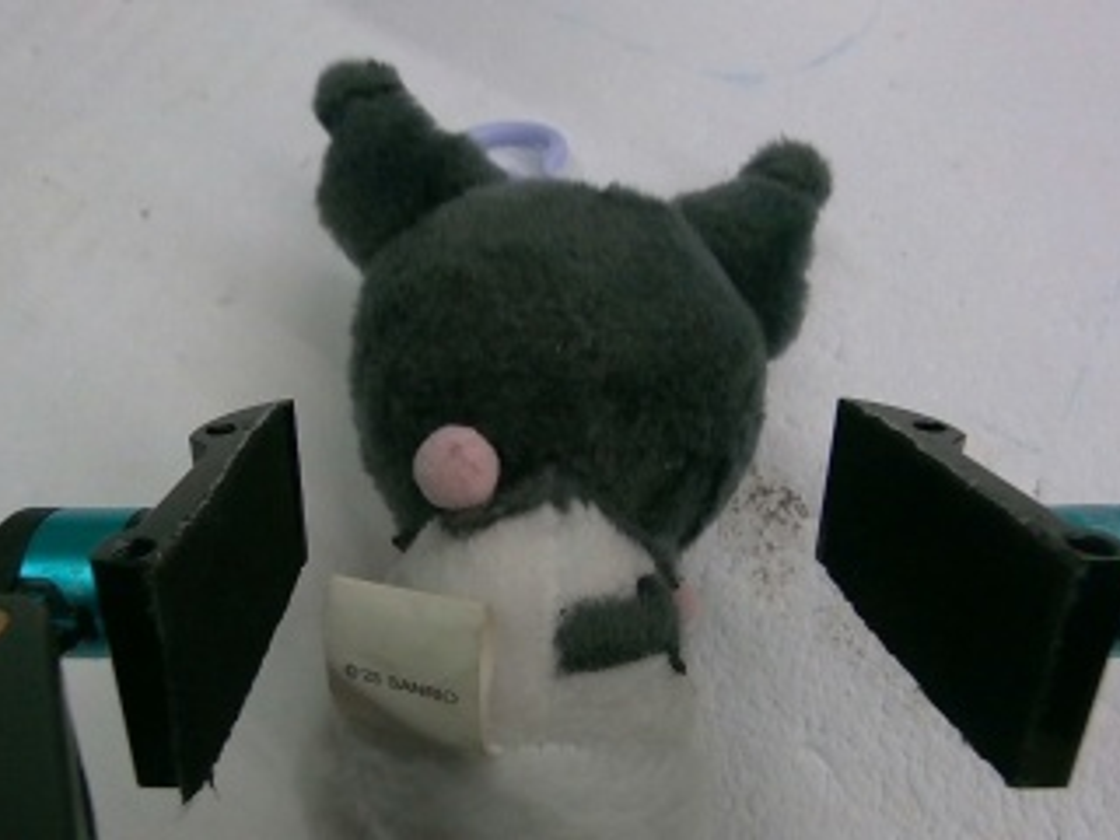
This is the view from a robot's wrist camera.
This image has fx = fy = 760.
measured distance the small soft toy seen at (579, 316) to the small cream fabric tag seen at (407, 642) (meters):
0.045
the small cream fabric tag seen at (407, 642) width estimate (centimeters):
1.6
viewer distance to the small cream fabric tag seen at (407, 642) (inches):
2.8
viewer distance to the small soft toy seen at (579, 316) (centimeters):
9.5
